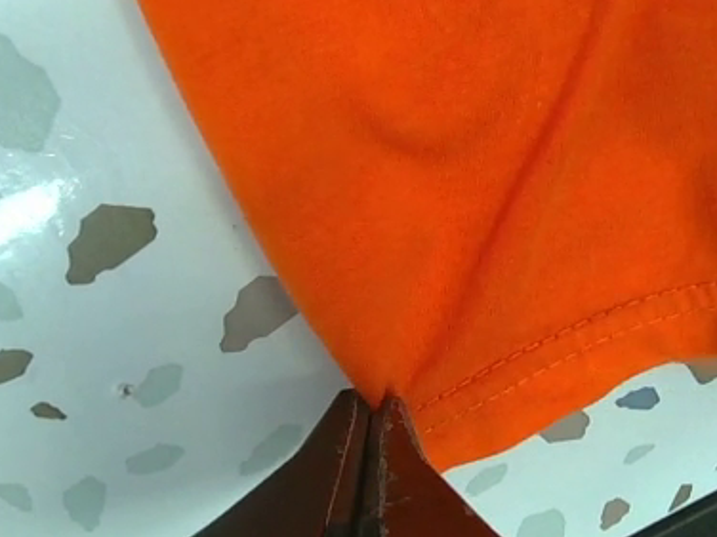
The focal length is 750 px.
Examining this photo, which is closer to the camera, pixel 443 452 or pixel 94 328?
pixel 94 328

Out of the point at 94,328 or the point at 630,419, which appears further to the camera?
the point at 630,419

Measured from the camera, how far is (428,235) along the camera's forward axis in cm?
14.1

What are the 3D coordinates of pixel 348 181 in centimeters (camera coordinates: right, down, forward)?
(-0.2, -1.5, 13.3)

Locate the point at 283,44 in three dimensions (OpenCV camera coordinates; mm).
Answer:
(-12, -36, 121)

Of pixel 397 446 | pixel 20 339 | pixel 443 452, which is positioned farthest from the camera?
pixel 443 452

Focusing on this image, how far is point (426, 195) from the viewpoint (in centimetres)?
13.8

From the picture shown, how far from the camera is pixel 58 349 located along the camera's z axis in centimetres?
14.0

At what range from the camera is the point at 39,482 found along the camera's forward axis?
0.500ft

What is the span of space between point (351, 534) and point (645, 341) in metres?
0.11

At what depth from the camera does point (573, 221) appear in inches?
5.85

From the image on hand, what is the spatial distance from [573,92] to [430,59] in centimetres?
2.9

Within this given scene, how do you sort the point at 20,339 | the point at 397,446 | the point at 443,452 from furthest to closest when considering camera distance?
the point at 443,452 → the point at 20,339 → the point at 397,446

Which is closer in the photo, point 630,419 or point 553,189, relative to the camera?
point 553,189

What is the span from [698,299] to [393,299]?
7.3 cm

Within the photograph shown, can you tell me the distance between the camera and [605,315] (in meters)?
0.16

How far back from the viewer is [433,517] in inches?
3.31

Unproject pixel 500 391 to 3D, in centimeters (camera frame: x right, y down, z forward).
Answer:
(3.1, 2.7, 16.0)

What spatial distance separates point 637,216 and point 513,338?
1.44 inches

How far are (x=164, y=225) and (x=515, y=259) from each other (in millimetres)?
67

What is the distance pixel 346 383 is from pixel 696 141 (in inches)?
3.44

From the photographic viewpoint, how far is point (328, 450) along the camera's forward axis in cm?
10.9

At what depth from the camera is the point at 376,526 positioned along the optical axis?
8.1cm
